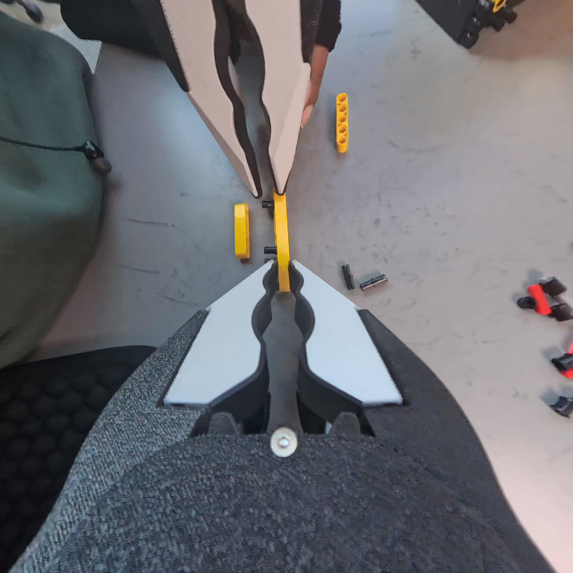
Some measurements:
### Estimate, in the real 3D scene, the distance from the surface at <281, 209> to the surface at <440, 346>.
12.8 centimetres

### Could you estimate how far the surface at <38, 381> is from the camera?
16.0 centimetres

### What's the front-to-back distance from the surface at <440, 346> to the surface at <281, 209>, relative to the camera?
2.3 centimetres

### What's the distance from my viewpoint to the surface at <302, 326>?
11.1 centimetres

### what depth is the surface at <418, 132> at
16.0 centimetres

